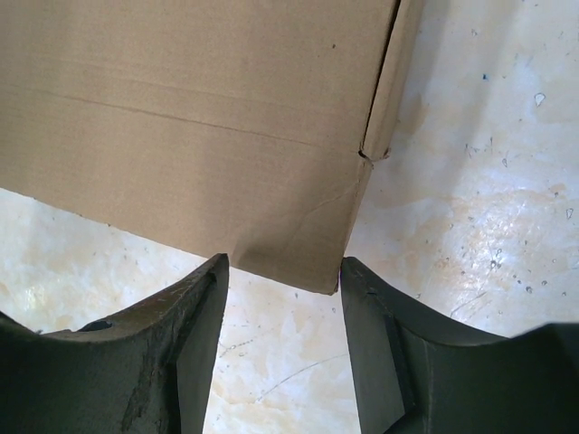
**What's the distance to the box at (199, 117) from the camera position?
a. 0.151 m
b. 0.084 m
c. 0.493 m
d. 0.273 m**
a.

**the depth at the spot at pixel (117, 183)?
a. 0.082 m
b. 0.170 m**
b.

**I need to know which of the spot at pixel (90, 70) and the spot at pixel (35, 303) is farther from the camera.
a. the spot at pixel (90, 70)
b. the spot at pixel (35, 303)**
b.

